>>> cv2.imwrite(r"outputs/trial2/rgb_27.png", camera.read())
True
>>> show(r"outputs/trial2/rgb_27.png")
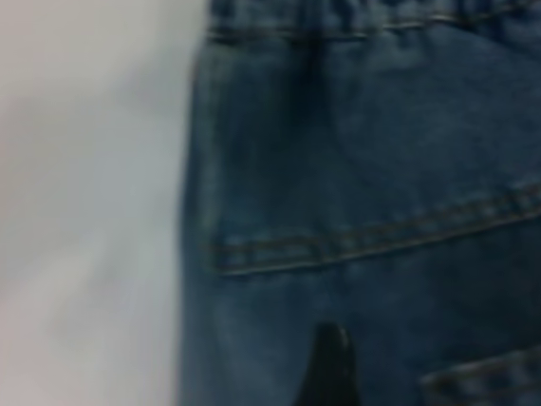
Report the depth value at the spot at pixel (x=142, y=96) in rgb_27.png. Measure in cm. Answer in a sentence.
The picture puts the spot at pixel (x=142, y=96) in rgb_27.png at a depth of 26.8 cm.
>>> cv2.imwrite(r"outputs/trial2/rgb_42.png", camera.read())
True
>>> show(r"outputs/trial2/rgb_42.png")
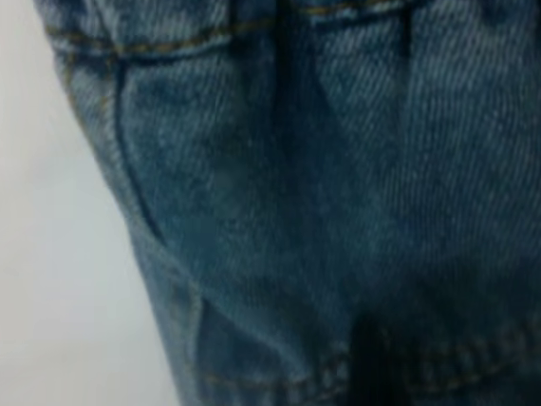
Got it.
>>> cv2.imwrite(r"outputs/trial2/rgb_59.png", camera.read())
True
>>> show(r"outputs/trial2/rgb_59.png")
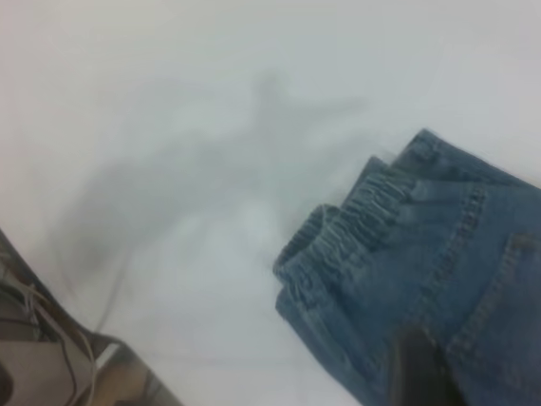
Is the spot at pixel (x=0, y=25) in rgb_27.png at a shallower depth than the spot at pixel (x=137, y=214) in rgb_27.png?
No.
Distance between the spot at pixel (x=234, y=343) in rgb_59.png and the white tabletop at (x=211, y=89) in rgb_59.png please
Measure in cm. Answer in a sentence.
In the real scene, the spot at pixel (x=234, y=343) in rgb_59.png and the white tabletop at (x=211, y=89) in rgb_59.png are separated by 26.7 cm, point to point.
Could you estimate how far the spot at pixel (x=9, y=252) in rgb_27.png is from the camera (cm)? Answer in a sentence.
The spot at pixel (x=9, y=252) in rgb_27.png lies at roughly 27.1 cm from the camera.
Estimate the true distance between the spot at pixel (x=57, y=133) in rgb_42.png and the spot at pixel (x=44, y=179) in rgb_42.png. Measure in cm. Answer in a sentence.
The estimated distance from the spot at pixel (x=44, y=179) in rgb_42.png to the spot at pixel (x=57, y=133) in rgb_42.png is 1.5 cm.
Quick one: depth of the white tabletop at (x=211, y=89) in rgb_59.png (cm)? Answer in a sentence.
The camera sees the white tabletop at (x=211, y=89) in rgb_59.png at a depth of 62.1 cm.
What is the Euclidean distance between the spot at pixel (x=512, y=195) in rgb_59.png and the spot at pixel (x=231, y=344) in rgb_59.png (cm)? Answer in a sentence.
The distance separating the spot at pixel (x=512, y=195) in rgb_59.png and the spot at pixel (x=231, y=344) in rgb_59.png is roughly 28.9 cm.
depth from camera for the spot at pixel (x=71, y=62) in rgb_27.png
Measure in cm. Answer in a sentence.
Looking through the camera, the spot at pixel (x=71, y=62) in rgb_27.png is about 28.4 cm away.
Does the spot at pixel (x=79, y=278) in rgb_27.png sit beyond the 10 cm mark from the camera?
Yes.
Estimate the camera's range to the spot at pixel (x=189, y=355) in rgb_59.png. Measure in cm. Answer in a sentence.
Along the camera's viewing axis, the spot at pixel (x=189, y=355) in rgb_59.png is 56.1 cm out.
